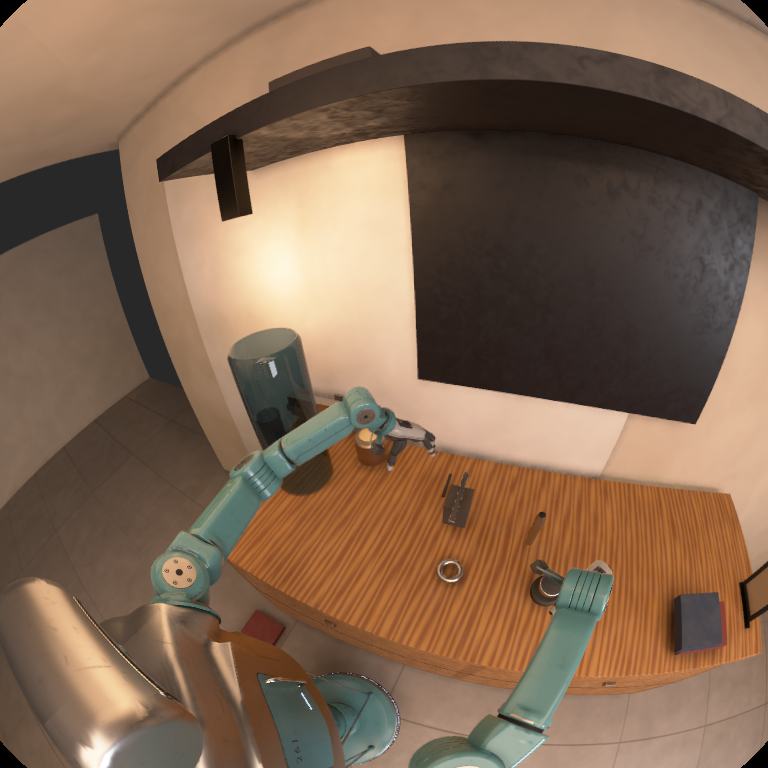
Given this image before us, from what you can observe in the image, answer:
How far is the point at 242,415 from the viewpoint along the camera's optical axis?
1.658 metres

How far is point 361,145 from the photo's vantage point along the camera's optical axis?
0.695 meters

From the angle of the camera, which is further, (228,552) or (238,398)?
(238,398)

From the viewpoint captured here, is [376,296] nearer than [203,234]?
Yes

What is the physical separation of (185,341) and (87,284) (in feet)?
10.301

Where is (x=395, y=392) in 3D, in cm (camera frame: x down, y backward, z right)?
(3.0, -112.3, 4.1)

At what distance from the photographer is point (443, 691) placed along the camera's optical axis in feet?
3.182

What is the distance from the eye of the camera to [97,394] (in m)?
3.108

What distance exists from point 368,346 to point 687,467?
1.330m

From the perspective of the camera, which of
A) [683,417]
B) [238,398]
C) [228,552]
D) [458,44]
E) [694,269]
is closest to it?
[458,44]

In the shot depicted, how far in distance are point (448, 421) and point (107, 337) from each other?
460.8 centimetres

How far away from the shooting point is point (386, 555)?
0.824 meters

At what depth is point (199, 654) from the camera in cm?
24.7

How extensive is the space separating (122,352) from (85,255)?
1510 millimetres

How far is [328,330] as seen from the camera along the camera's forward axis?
42.95 inches

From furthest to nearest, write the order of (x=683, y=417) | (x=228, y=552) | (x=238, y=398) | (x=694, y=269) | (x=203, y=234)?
(x=238, y=398) > (x=203, y=234) > (x=683, y=417) > (x=694, y=269) > (x=228, y=552)

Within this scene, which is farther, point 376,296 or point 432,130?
point 376,296

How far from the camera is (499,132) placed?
0.549 meters

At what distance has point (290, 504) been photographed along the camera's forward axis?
3.282 ft

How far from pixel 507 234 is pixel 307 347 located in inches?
31.78

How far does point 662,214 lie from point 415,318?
0.772 meters

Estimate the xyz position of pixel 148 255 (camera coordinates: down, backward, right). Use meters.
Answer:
(-0.727, -1.337, -1.333)

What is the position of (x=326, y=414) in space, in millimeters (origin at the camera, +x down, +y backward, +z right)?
(63, -649, -120)
